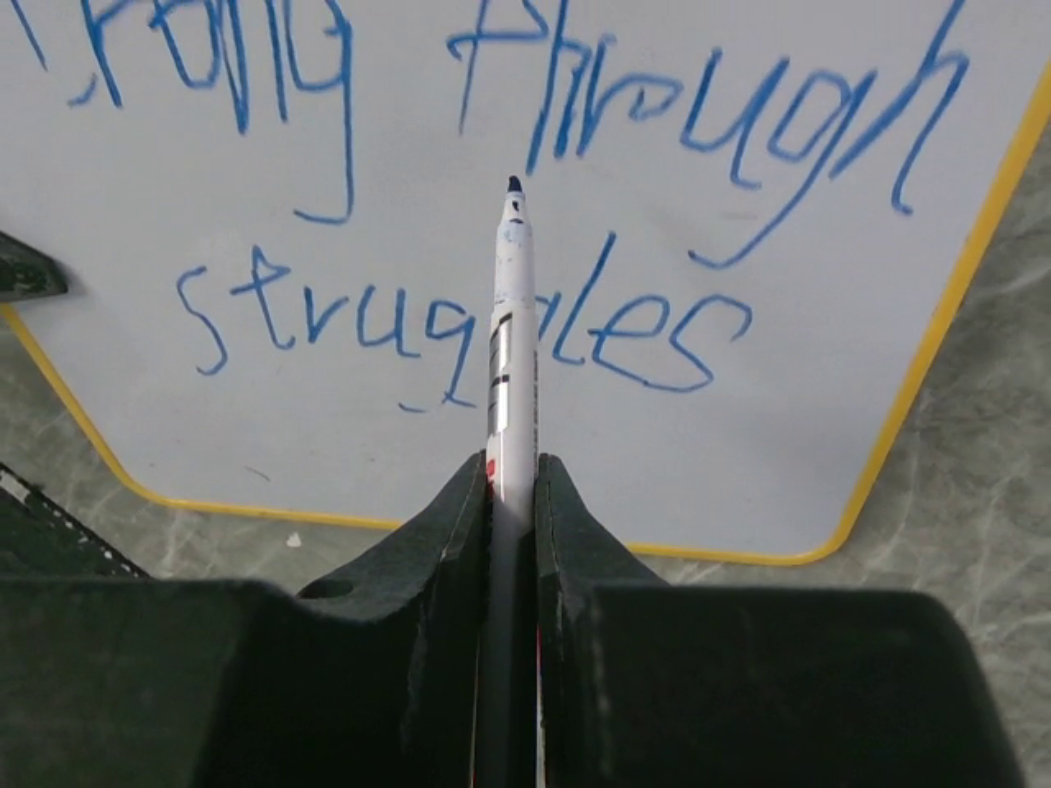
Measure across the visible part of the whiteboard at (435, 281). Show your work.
Real span ≈ 31.5 cm
Edge pixels: (74, 281), (966, 281)
Span in pixels = 966 - 74 = 892 px
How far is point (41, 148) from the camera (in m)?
0.207
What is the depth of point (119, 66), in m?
0.188
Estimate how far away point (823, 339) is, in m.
0.223
